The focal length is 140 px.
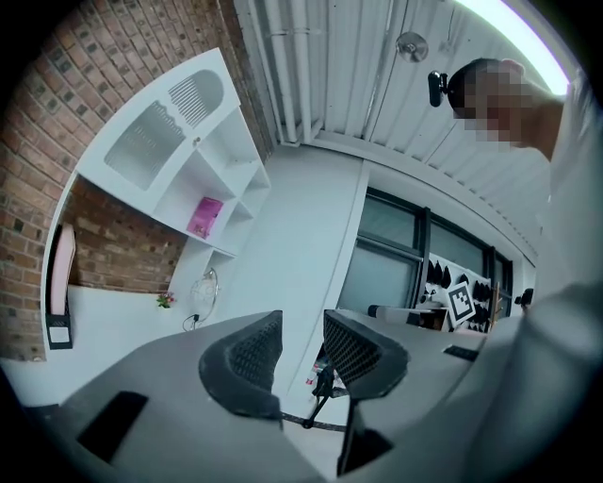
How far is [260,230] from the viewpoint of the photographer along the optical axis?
1240mm

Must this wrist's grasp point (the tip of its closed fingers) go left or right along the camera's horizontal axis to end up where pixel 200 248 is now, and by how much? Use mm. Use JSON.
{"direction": "left", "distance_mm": 616}

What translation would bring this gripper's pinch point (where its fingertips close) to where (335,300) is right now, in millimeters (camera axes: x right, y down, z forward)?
(251, 422, 938)

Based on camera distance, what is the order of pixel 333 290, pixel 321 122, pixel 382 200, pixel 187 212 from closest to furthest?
pixel 187 212 < pixel 333 290 < pixel 321 122 < pixel 382 200

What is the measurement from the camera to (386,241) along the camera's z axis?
1.447 m

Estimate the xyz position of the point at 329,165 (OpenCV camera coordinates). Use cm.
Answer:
(29.8, -83.6, 148.0)

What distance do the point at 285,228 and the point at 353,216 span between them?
63.2 centimetres

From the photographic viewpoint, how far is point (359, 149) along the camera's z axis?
4.552ft

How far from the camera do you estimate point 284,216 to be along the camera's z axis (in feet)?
4.206

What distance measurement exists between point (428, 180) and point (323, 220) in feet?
4.623

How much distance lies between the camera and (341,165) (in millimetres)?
1479

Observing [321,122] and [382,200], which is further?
[382,200]

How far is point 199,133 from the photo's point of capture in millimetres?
407

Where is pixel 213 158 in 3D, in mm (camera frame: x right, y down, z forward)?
(-581, -532, 762)

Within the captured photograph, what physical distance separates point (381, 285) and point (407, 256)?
45.8 cm

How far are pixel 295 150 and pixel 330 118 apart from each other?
564mm

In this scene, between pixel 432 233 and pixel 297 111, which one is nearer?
pixel 297 111

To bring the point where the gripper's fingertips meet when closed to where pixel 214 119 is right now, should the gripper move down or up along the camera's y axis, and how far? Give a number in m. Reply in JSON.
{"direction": "up", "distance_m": 0.563}

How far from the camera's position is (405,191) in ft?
5.066

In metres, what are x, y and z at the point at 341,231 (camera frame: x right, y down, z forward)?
(0.342, -0.072, 1.228)

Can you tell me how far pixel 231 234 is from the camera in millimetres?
1040

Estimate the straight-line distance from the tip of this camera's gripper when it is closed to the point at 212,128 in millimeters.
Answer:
736

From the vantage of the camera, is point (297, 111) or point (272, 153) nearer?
point (297, 111)

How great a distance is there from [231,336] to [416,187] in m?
2.067

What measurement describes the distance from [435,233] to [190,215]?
262.9 centimetres

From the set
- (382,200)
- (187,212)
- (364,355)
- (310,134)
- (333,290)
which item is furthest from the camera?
(382,200)

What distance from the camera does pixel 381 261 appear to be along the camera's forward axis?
144.6 centimetres
